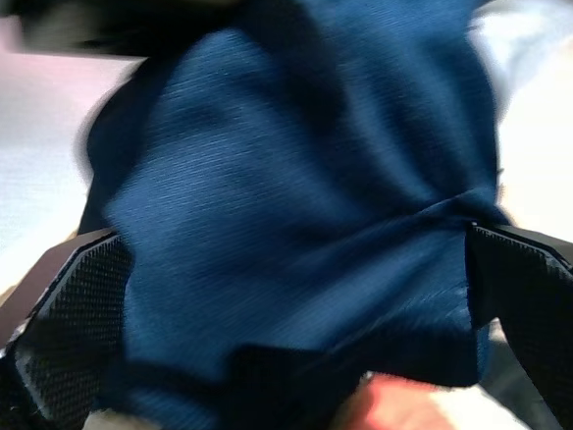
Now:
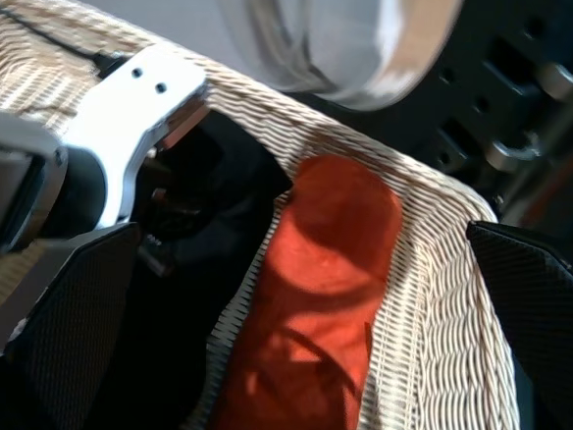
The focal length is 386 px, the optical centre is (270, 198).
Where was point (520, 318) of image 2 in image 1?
on the gripper
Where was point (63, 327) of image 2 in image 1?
on the gripper
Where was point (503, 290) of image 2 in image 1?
on the gripper
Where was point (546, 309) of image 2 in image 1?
on the gripper
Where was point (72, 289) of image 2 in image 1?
on the gripper
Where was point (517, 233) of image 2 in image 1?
on the gripper
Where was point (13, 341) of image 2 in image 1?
on the gripper
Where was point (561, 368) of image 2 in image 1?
on the gripper
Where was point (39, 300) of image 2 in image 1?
on the gripper
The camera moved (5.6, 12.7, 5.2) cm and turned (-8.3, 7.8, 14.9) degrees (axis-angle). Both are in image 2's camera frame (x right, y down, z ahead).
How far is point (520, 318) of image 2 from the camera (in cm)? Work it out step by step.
In image 1: it moves with the camera, so can't triangulate
Depth by eye ≈ 8.8 cm
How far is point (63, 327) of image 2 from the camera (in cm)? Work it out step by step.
In image 1: it moves with the camera, so can't triangulate
Depth by eye ≈ 7.2 cm
